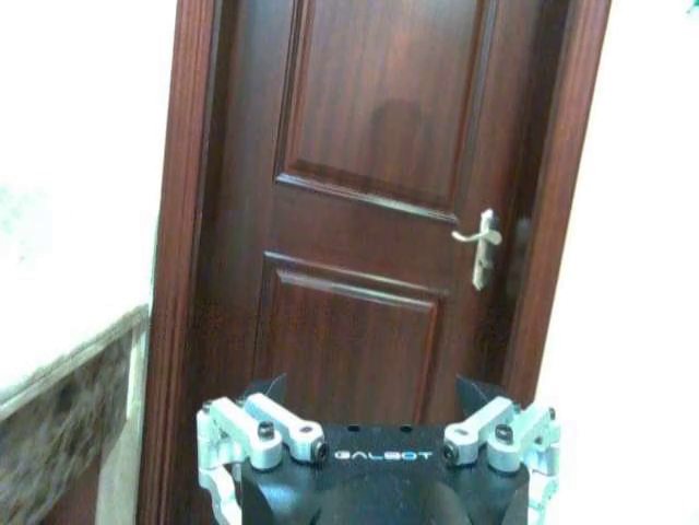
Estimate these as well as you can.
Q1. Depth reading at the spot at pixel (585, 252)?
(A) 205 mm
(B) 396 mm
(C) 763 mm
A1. C

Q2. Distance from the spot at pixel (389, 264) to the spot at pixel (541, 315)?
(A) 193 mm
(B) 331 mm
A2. B

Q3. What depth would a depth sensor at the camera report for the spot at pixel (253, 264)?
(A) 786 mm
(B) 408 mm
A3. A

